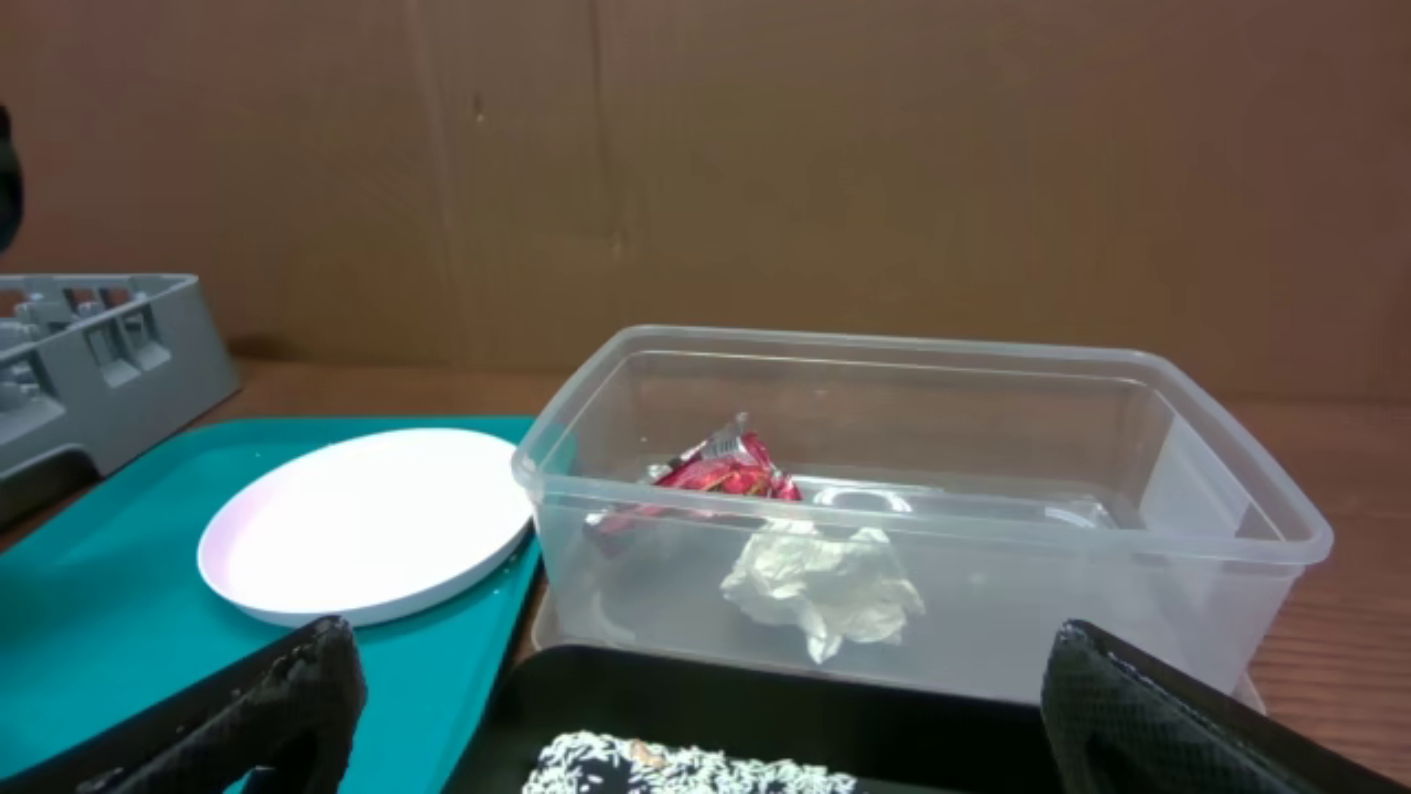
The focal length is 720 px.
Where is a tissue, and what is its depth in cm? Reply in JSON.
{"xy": [816, 583], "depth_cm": 29.6}
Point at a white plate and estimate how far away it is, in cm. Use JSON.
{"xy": [384, 519], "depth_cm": 43.3}
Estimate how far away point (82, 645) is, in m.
0.35
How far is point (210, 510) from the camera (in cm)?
45.7
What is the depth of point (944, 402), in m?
0.43
